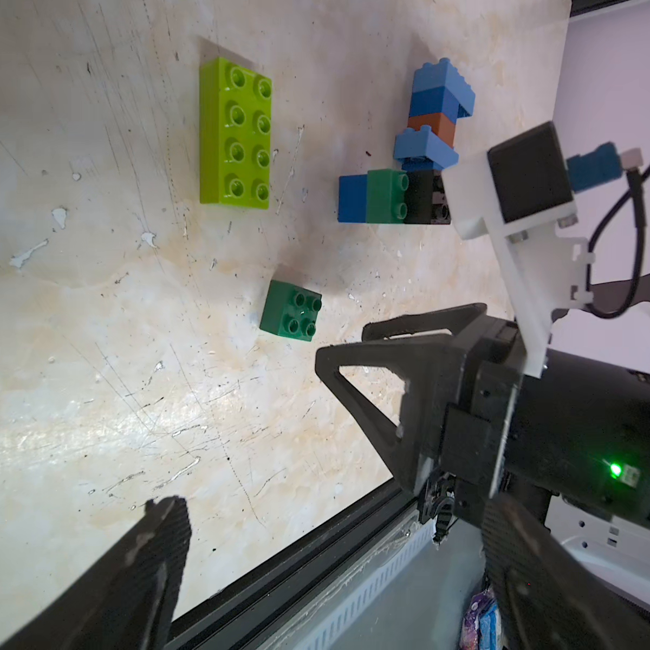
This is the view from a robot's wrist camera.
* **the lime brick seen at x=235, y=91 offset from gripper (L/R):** 5 centimetres left
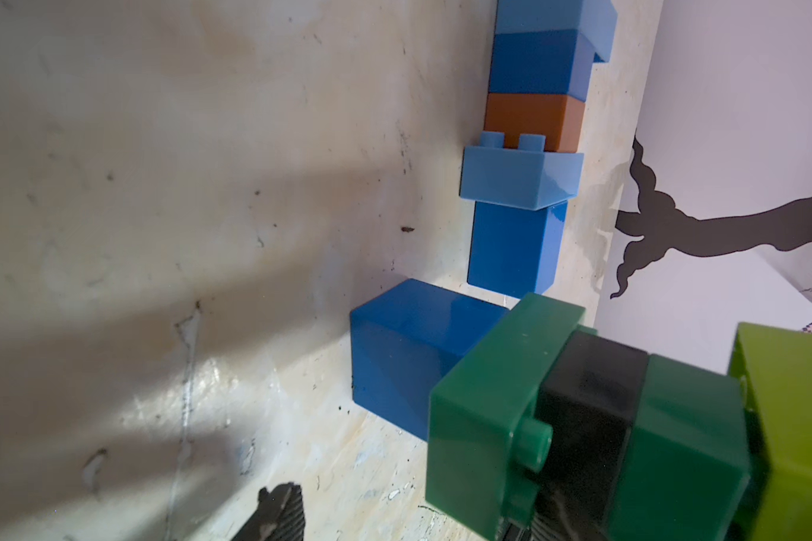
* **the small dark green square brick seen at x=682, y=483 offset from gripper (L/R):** 5 centimetres right
